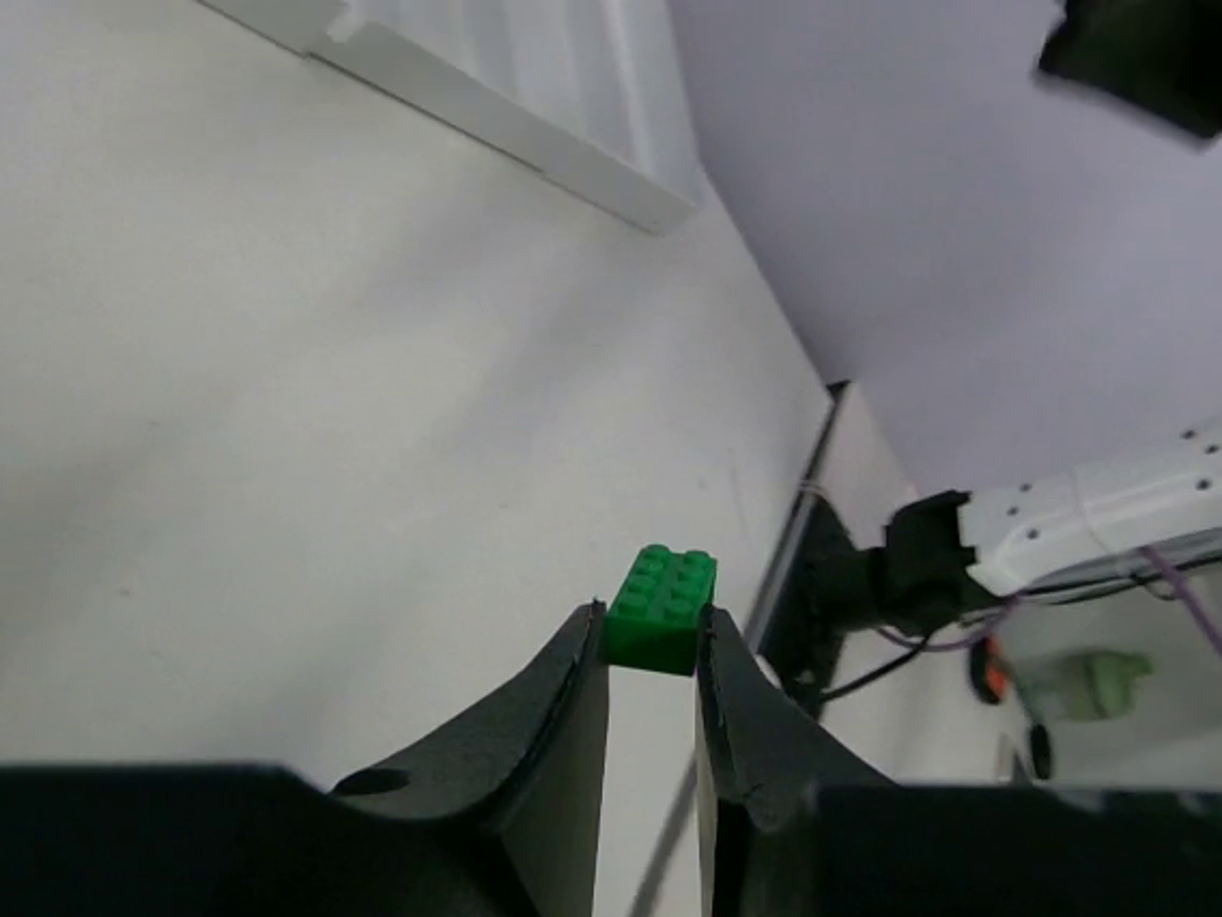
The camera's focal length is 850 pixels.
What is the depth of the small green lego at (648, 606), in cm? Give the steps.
Physical size: about 1.3 cm
Opposite edges: (617, 600), (697, 616)
Size in the image = sqrt((697 - 617)^2 + (616 - 600)^2) = 82 px
Depth = focal length * physical size / size in the image = 850 * 1.3 / 82 = 13.5 cm
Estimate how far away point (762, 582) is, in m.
0.636
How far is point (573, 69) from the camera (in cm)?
59.6
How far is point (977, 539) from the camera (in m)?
0.563
